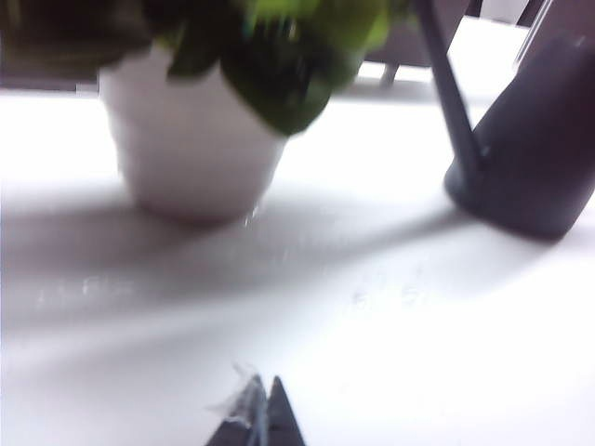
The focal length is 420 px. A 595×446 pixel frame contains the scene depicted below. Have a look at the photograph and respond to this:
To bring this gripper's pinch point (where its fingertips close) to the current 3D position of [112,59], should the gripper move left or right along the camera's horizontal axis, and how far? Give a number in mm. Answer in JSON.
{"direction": "left", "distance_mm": 72}

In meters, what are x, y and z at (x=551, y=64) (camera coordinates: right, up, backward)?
(0.212, 0.137, -0.365)

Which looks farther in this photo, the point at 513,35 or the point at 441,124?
the point at 513,35

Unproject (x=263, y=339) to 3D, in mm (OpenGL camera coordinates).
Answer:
(-25, -70, -255)

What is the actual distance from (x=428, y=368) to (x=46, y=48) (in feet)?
0.84

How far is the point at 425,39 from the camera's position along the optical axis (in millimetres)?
320

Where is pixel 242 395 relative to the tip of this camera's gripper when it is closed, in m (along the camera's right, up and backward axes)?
(-0.024, -0.053, -0.129)

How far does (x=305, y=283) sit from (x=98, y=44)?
0.19 metres

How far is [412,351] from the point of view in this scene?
0.27m

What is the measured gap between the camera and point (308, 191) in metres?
0.40

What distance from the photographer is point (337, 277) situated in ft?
1.02

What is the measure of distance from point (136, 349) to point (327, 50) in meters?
0.18

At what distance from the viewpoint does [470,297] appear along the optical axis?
0.33 m

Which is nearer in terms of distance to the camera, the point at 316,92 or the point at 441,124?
the point at 316,92

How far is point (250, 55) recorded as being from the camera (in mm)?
182

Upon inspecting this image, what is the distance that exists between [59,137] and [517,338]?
41.2 centimetres

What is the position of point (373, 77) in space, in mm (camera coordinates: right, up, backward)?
(117, 253, -730)

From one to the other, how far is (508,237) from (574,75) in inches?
5.89

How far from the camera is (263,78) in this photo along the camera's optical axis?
18.4 cm

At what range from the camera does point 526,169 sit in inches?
15.27

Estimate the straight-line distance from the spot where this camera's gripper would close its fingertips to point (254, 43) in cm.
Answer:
14.3

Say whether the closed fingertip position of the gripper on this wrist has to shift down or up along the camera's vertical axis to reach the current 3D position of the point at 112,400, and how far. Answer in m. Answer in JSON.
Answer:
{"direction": "down", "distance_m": 0.048}

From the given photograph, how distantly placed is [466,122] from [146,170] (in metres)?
0.27

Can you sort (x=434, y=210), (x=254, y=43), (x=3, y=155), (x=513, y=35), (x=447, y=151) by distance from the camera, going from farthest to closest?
(x=513, y=35), (x=447, y=151), (x=434, y=210), (x=3, y=155), (x=254, y=43)

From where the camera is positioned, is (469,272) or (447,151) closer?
(469,272)

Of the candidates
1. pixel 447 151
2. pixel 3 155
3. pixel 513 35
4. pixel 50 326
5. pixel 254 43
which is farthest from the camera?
pixel 513 35

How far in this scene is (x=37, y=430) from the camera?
190 mm
